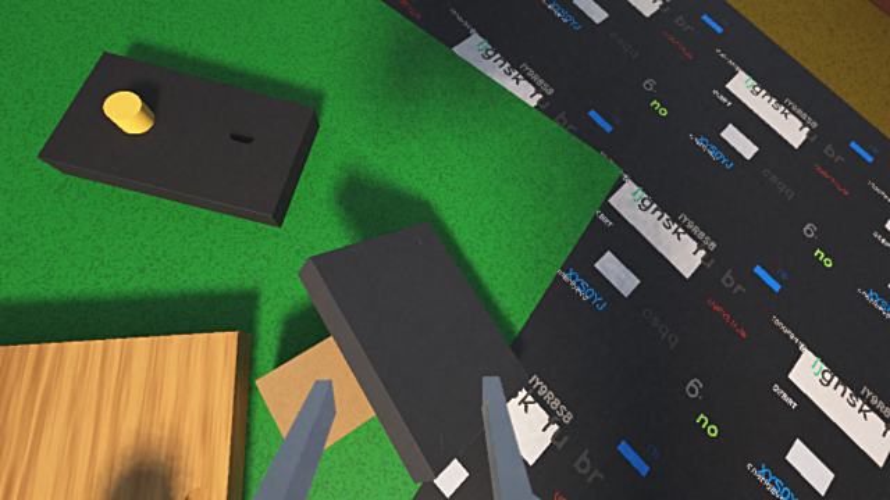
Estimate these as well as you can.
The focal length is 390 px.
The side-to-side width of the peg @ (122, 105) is 2.3 centimeters.
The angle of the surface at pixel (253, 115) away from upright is 90 deg.
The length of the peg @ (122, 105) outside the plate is 1.6 centimeters.
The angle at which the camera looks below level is 72 deg.
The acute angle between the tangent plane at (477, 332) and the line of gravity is 58 deg.
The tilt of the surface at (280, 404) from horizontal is 0 deg.
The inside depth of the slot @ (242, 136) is 0.6 centimeters.
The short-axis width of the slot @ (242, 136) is 0.9 centimeters.
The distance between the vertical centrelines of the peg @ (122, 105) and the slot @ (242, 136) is 7.3 centimeters.
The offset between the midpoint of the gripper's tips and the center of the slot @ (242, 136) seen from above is 21.1 centimeters.
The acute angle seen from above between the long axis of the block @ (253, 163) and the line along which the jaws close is 14 deg.
